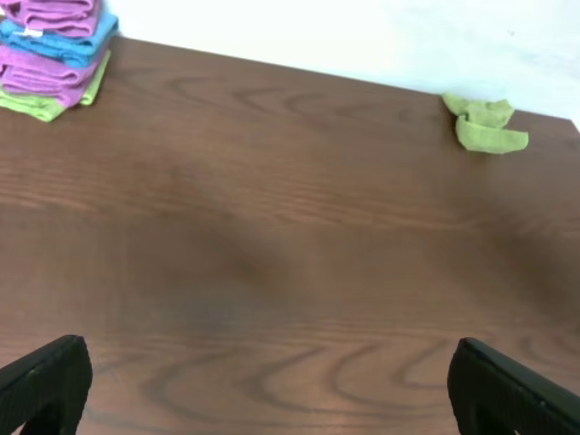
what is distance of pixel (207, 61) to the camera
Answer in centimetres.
69.7 centimetres
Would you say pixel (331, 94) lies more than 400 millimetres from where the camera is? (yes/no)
yes
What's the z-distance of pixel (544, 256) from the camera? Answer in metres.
0.735 metres
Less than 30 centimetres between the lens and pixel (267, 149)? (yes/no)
no
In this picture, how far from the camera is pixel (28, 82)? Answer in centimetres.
49.3 centimetres
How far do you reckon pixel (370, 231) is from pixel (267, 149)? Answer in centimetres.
21.0 centimetres
